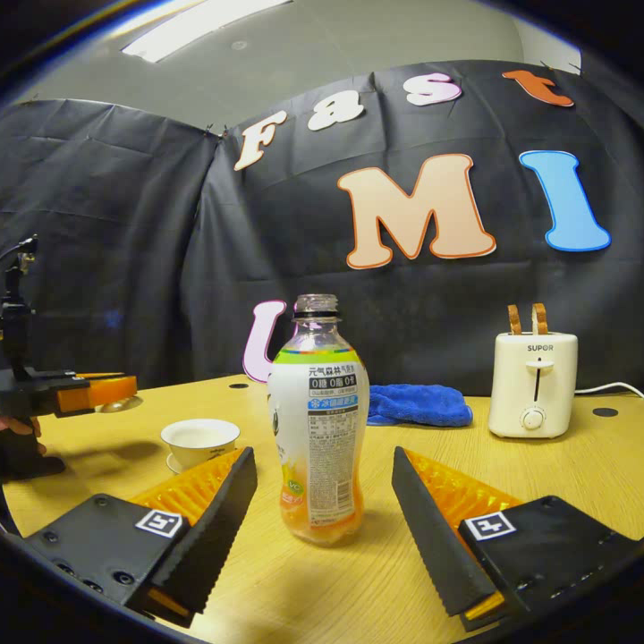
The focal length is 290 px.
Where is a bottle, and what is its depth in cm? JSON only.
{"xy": [318, 378], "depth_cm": 16.6}
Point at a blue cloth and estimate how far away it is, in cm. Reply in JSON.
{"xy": [402, 403], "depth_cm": 53.2}
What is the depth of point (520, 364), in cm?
36.3
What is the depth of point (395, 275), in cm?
75.4
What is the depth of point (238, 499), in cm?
10.6
